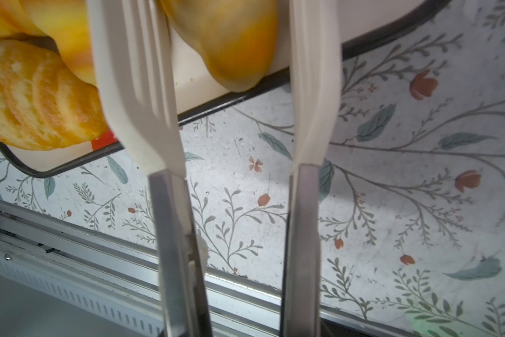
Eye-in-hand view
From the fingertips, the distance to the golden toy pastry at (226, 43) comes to 4 inches.
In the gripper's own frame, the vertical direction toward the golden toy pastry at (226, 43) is up.
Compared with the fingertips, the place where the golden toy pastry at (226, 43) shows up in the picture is higher.
